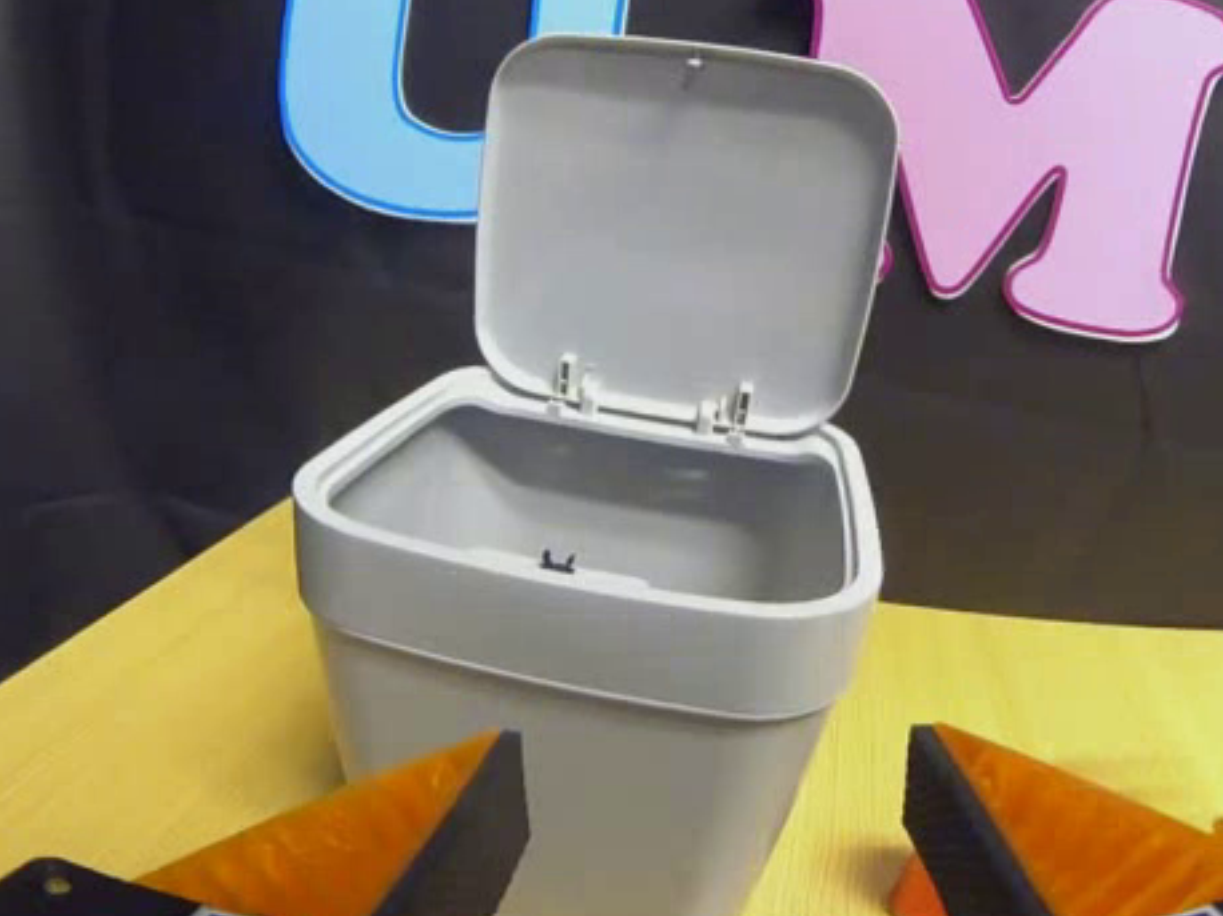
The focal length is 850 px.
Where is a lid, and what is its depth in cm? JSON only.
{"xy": [682, 180], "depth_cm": 39.6}
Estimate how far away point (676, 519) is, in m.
0.475
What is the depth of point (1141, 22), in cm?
54.4
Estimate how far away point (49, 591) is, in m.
0.761
